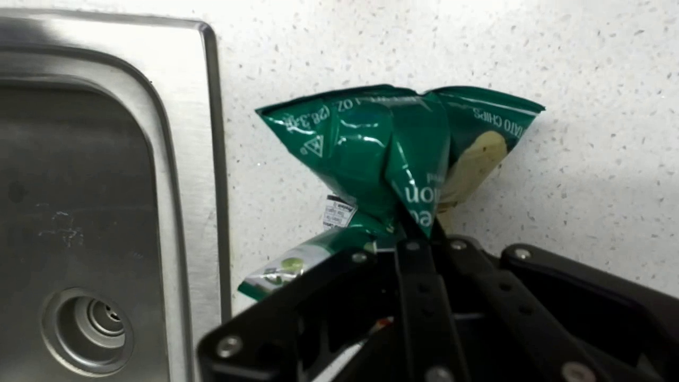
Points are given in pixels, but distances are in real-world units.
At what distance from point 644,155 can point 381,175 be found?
174 mm

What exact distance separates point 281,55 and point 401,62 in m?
0.069

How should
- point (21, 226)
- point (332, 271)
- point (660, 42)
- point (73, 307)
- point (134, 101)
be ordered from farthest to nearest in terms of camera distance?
point (73, 307) > point (21, 226) > point (134, 101) > point (660, 42) > point (332, 271)

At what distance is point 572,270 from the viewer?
10.9 centimetres

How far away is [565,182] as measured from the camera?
22.5cm

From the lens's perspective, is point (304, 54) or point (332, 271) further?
point (304, 54)

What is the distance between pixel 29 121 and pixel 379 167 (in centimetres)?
41.3

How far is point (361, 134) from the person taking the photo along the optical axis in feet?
0.455

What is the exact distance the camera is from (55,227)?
418 millimetres

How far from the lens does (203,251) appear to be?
256mm

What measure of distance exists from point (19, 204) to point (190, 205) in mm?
297

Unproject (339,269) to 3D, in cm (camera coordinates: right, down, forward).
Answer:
(-0.1, 2.5, 11.4)

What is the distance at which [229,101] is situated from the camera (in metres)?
0.234

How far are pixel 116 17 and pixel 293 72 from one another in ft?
0.359

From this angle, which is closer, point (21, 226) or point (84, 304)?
point (21, 226)

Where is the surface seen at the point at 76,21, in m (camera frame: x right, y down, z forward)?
(-0.158, -0.098, 0.229)

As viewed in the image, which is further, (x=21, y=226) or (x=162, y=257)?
(x=21, y=226)

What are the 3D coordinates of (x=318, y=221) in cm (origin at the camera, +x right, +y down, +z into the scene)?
(-1.6, 2.2, 24.6)

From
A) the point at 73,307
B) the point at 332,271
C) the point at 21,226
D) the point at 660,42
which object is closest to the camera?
the point at 332,271

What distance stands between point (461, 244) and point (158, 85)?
0.656 feet

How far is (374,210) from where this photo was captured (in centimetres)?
15.5

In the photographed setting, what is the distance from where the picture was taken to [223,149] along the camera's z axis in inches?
9.50

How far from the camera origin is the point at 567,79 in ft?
0.695
